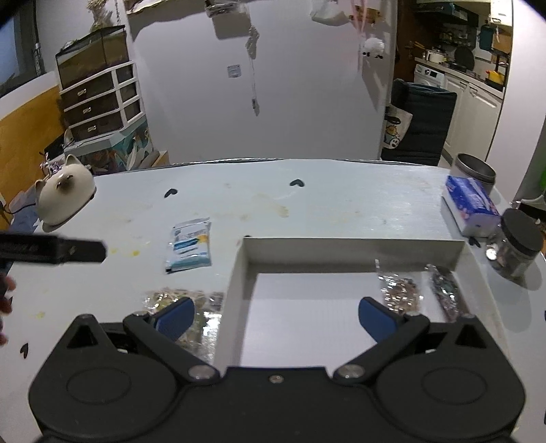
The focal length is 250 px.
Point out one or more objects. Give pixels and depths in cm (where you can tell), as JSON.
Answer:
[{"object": "blue-and-white sachet", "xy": [189, 245], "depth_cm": 37.5}, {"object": "metal tin", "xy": [476, 172], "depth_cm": 40.3}, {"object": "white cat-shaped ornament", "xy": [65, 191], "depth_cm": 43.3}, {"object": "white open box", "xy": [351, 247], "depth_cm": 32.1}, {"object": "tissue pack", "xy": [471, 204], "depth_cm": 34.7}, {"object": "dark-lidded jar", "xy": [519, 245]}]

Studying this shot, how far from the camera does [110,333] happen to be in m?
0.072

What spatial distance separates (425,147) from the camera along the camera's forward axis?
1154 millimetres

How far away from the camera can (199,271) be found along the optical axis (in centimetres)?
35.2

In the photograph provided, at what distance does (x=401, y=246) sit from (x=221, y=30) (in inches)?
42.00

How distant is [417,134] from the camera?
110.0 centimetres

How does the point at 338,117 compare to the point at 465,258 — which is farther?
the point at 338,117

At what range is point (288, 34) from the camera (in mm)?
791

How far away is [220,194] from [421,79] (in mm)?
2921

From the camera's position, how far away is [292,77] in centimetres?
93.3

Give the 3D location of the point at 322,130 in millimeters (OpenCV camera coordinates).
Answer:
(204, -497, 1102)

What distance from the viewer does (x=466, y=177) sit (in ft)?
1.394

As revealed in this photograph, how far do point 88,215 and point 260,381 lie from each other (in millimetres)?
604

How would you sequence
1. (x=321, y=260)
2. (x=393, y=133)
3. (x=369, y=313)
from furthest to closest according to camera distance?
(x=393, y=133)
(x=321, y=260)
(x=369, y=313)

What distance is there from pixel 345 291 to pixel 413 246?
11.3 centimetres

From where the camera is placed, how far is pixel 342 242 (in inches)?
12.50

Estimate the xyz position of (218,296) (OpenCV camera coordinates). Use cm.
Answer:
(-7.8, 7.8, 32.1)

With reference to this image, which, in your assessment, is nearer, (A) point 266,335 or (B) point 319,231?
(A) point 266,335
